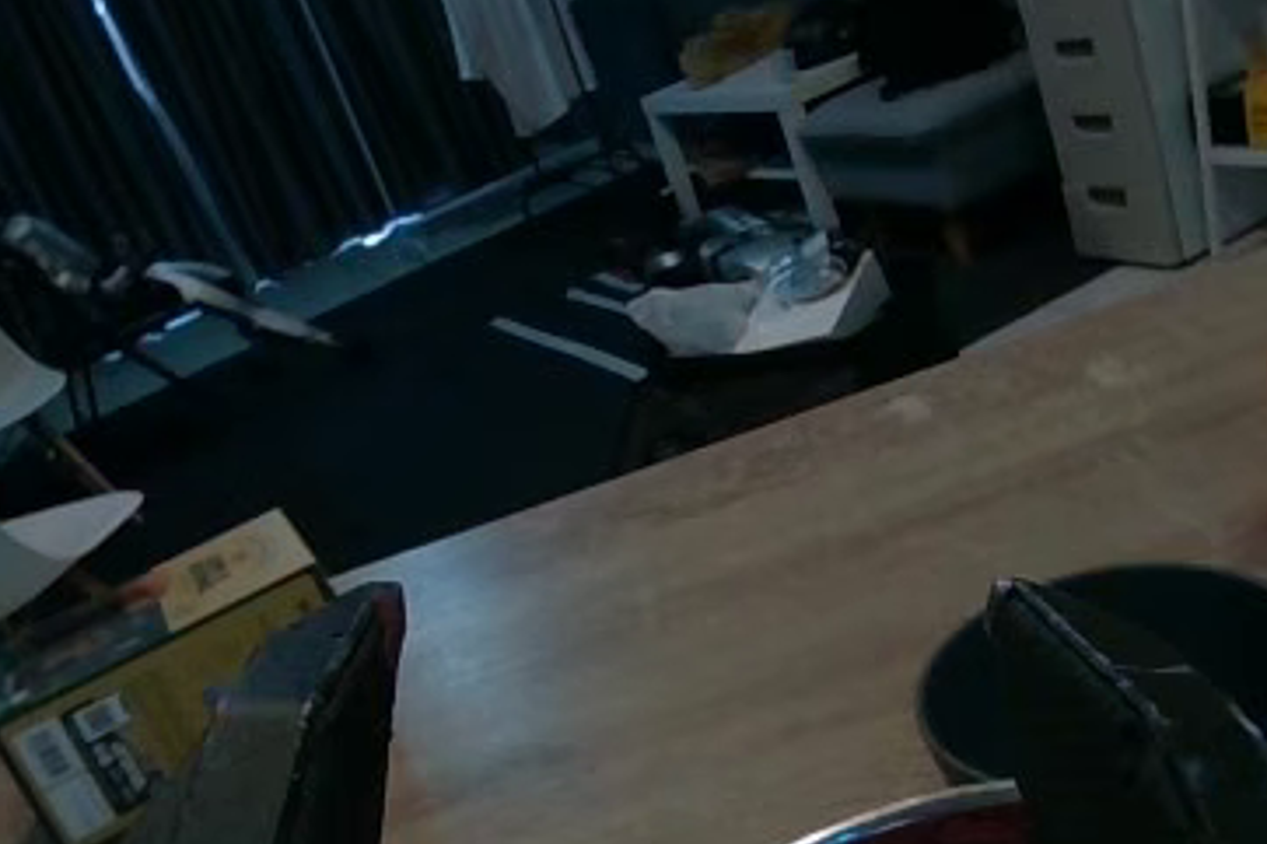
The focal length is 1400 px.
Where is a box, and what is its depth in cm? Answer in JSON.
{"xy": [99, 705], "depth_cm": 51.1}
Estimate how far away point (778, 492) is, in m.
0.606
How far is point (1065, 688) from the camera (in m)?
0.093
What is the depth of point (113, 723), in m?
0.513
